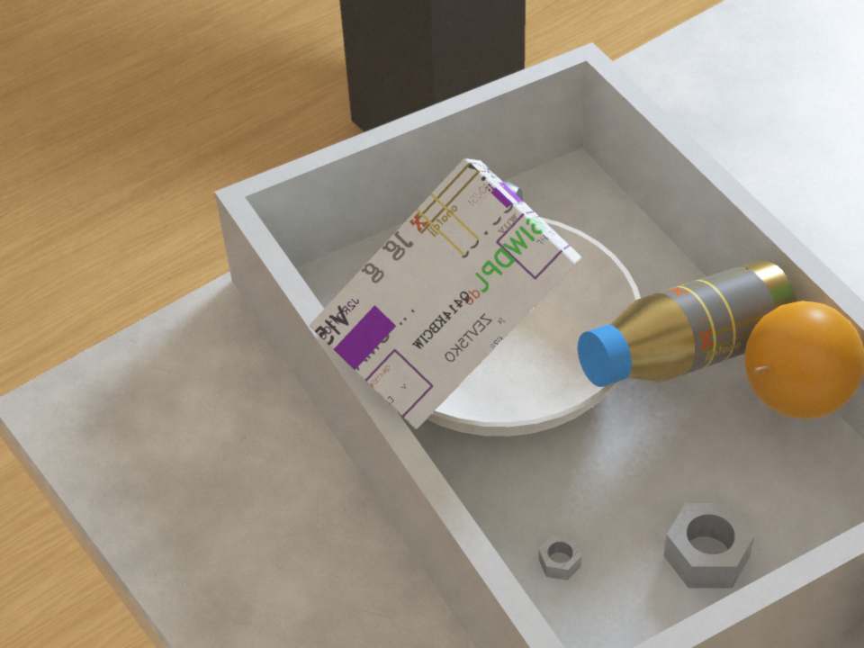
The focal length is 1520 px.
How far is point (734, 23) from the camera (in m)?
1.083
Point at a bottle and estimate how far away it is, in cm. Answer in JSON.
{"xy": [684, 326], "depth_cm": 78.4}
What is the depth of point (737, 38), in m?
1.072
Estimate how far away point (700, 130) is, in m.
1.008
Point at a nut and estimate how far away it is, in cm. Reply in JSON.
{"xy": [715, 527], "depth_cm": 78.5}
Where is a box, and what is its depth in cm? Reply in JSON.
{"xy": [445, 291], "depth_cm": 74.6}
